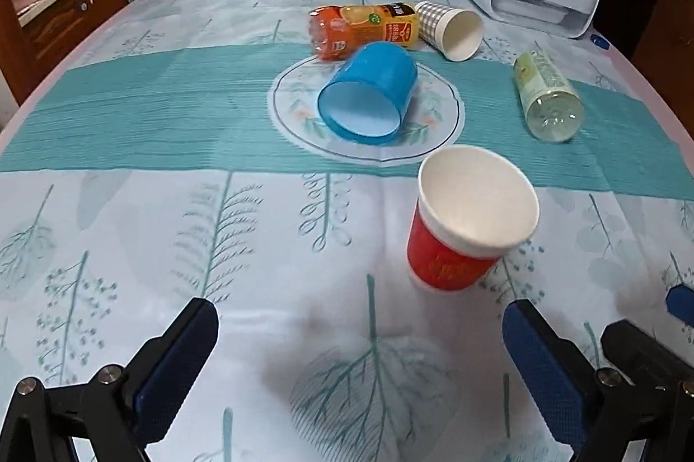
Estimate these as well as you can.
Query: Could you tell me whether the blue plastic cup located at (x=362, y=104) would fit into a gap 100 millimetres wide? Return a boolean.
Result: true
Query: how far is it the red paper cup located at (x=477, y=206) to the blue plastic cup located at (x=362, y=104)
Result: 136 millimetres
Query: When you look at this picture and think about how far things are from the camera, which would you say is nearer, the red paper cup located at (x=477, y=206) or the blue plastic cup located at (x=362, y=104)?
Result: the red paper cup
